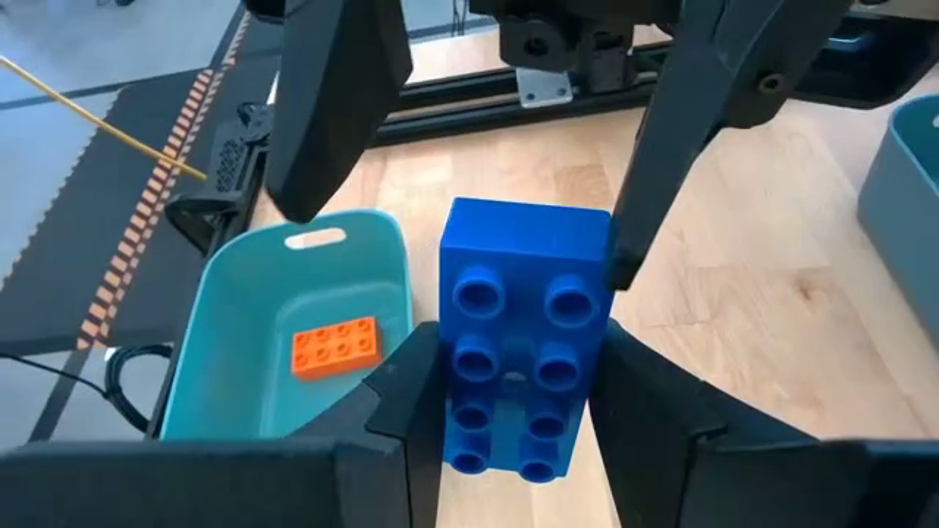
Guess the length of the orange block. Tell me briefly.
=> Approximately 0.066 m.
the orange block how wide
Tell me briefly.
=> Around 0.036 m across.
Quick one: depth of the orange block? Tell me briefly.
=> About 0.343 m from the camera.
